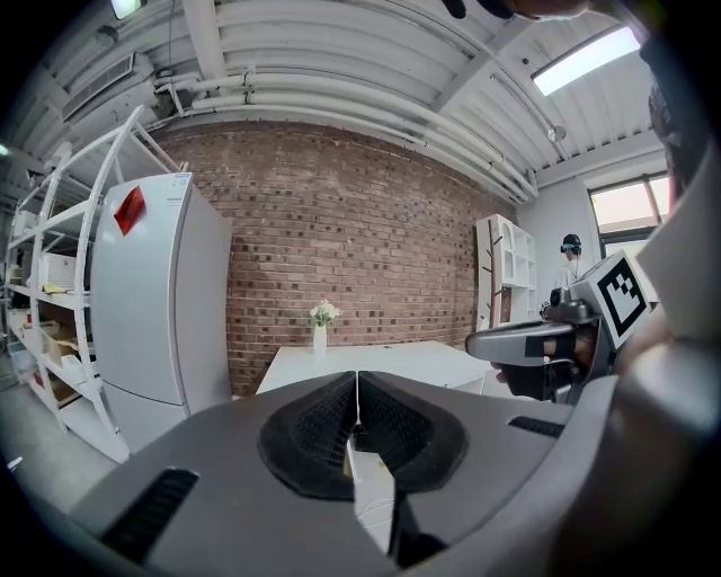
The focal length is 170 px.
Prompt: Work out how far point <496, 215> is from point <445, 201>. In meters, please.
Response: about 0.53 m

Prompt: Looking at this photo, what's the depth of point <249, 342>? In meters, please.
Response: about 0.99 m

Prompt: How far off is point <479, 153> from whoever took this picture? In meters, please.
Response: about 1.32 m

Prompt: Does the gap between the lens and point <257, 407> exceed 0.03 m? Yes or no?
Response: yes

